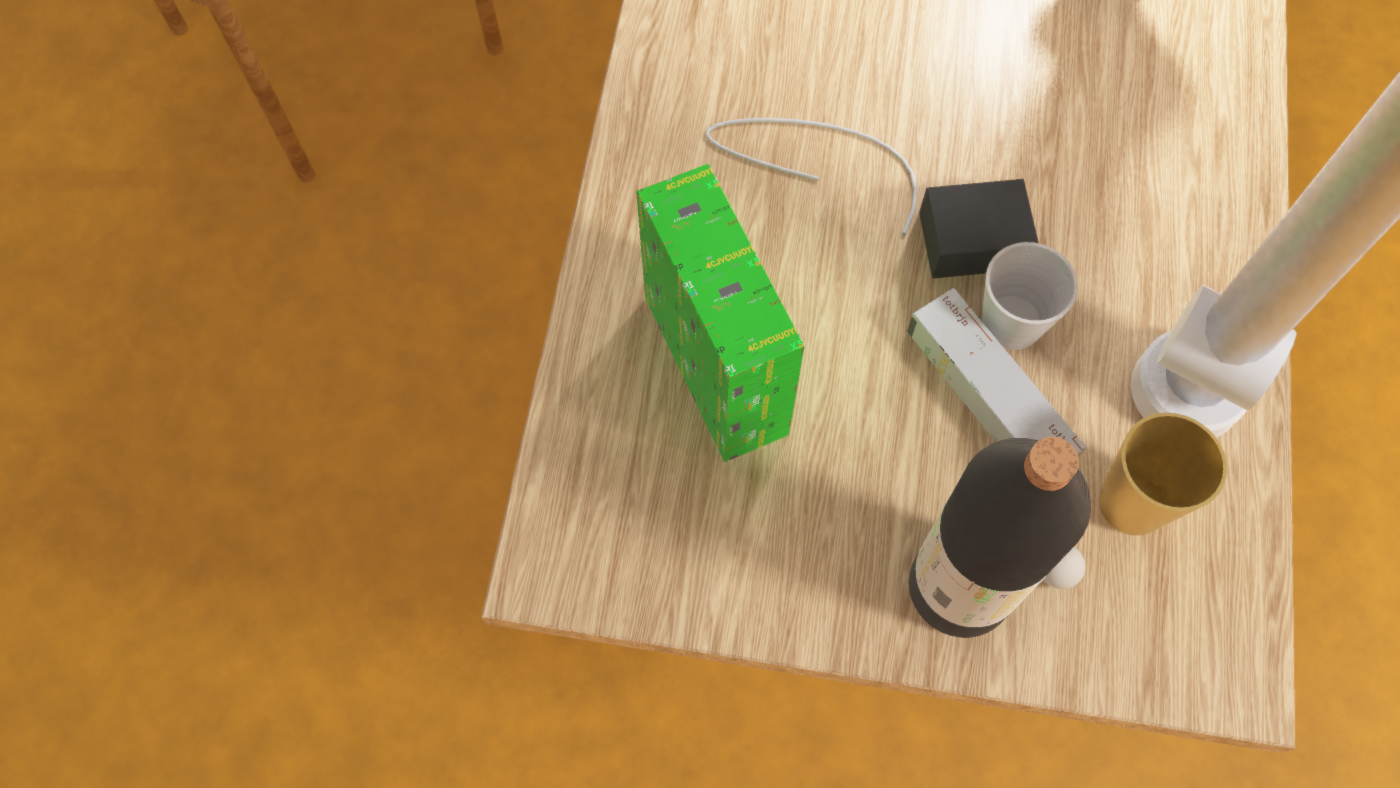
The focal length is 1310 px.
measured depth of the cup near column 1027, row 293 - 46.5 inches
the spot at column 938, row 240 distance from viewpoint - 45.9 inches
the box near column 974, row 224 or the spot at column 134, row 391 nearer camera - the box near column 974, row 224
distance between the spot at column 938, row 240 and the box near column 974, row 224 - 1.5 inches
nearer the camera, the spot at column 659, row 244 or the spot at column 1327, row 459 - the spot at column 659, row 244
the spot at column 1314, row 594 range from camera - 72.5 inches
